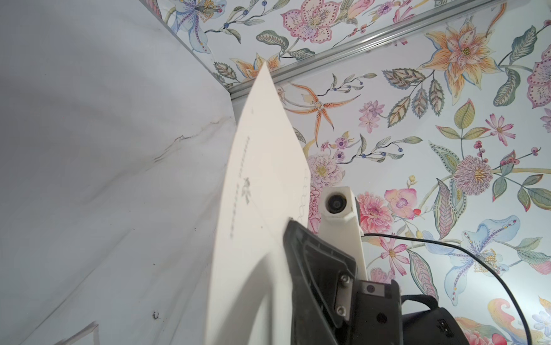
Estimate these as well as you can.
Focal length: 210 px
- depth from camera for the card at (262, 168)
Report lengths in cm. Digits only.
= 9.8
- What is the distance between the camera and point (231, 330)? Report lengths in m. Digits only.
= 0.068
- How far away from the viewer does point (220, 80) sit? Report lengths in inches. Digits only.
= 27.2
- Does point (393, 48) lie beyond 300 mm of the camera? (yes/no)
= Yes
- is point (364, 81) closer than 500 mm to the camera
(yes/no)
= No
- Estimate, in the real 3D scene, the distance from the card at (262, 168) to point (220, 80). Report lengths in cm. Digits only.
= 67.6
